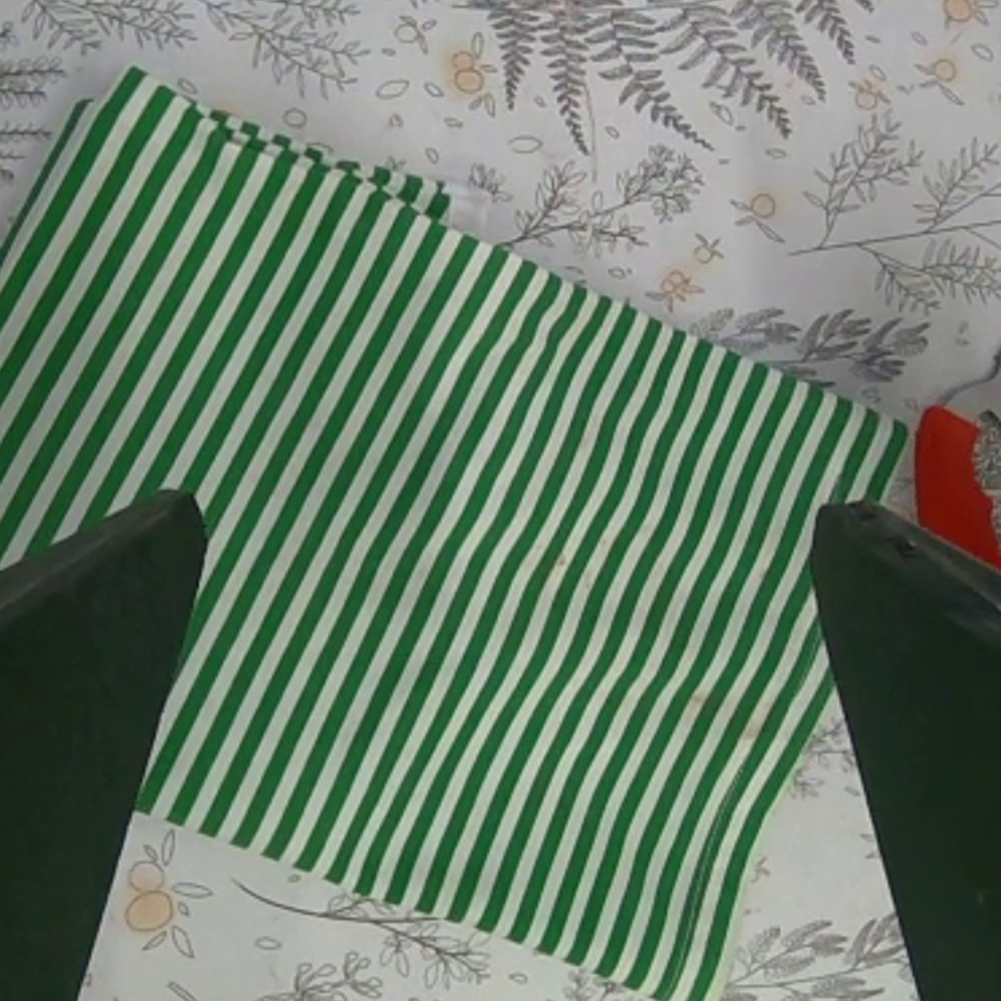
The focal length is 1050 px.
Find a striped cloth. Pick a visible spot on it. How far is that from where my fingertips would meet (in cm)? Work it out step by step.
Where the fingertips would meet: at (502, 522), depth: about 14.9 cm
Striped cloth: at (501, 687), depth: about 31.3 cm
Forward = object depth - fingertip depth = 31.3 - 14.9 = 16.4 cm
Right of the fingertips: about -0.4 cm
Down from the fingertips: about 7.0 cm
Distance = sqrt(forward^2 + right^2 + down^2) = sqrt(16.4^2 + (-0.4)^2 + 7.0^2) = 17.8 cm
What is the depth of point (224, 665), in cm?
29.9
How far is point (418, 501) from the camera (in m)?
0.313
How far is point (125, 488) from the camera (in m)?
0.294
